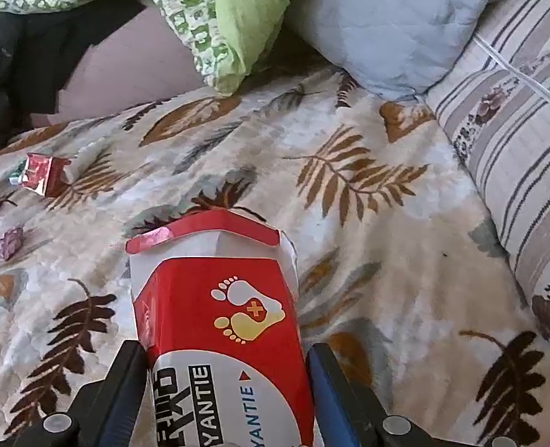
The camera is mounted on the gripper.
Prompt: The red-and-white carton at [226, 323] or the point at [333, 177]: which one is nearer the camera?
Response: That's the red-and-white carton at [226, 323].

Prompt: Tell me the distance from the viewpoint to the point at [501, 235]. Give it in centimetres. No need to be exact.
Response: It's roughly 28 cm from the lens.

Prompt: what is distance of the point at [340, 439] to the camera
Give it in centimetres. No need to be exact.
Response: It's roughly 8 cm from the lens.

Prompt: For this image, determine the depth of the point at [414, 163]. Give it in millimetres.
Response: 400 mm.

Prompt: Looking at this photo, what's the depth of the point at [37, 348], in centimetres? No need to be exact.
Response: About 26 cm.

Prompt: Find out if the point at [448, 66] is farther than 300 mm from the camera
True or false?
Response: true

